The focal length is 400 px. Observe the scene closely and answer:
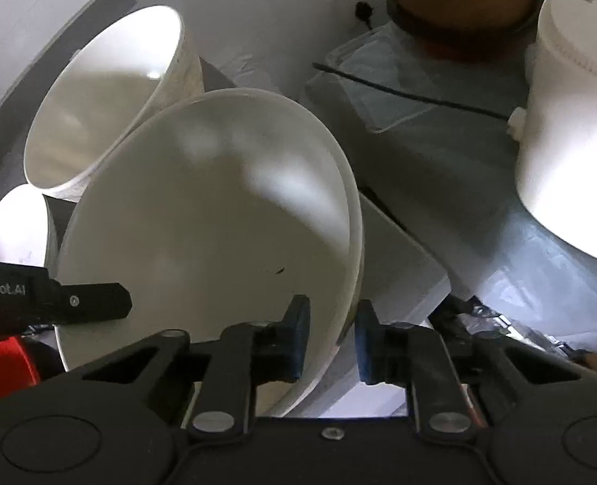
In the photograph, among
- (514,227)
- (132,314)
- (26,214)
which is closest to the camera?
(132,314)

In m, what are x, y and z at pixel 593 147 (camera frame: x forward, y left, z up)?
(0.228, -0.215, 0.066)

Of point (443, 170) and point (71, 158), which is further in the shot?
point (443, 170)

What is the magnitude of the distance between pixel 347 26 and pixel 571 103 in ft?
1.856

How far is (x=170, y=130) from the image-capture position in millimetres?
185

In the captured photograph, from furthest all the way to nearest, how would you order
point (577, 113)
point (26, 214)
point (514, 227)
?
point (514, 227), point (26, 214), point (577, 113)

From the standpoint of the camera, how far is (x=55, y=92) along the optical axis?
26.1 cm

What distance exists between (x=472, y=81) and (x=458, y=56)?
0.046 m

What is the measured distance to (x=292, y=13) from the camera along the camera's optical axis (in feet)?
1.941

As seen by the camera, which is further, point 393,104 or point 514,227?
point 393,104

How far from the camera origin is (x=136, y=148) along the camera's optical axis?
0.186 m

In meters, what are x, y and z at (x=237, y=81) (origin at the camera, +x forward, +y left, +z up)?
(0.591, 0.100, 0.252)

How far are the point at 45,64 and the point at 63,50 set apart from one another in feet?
0.100

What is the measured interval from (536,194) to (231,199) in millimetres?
318

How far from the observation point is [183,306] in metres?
0.193

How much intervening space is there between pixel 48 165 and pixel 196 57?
5.26 inches

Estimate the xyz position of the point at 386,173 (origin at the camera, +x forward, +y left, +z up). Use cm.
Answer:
(53.1, -12.0, 9.3)

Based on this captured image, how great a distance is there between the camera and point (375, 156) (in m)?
0.531

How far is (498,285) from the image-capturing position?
17.98 inches

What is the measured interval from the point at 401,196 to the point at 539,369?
47.8 centimetres

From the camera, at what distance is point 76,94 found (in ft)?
0.891

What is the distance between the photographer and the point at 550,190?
325 millimetres

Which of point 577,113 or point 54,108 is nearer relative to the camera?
point 577,113
